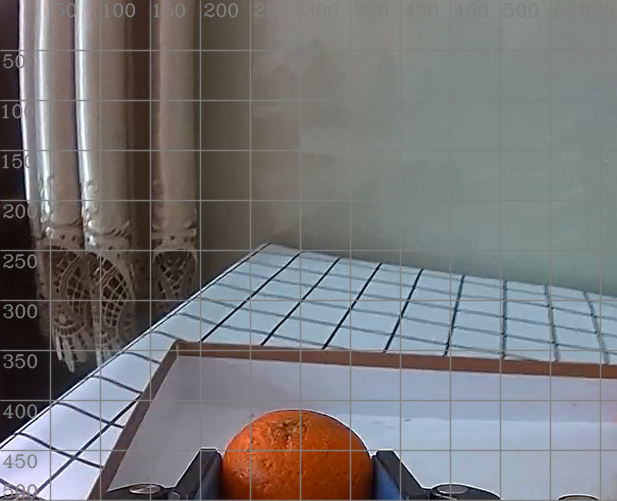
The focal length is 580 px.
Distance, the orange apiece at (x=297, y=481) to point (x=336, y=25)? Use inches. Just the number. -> 23.3
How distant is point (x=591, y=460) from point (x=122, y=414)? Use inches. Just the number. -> 11.7
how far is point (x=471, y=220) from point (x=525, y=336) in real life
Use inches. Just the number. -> 7.3
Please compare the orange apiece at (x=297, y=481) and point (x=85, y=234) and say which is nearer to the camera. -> orange apiece at (x=297, y=481)
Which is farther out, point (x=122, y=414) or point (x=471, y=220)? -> point (x=471, y=220)
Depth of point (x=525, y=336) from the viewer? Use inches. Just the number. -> 19.2
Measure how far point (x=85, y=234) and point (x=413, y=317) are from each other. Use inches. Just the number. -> 14.6
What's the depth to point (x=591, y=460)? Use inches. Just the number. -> 12.2
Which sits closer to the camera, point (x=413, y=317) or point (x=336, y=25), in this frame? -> point (x=413, y=317)
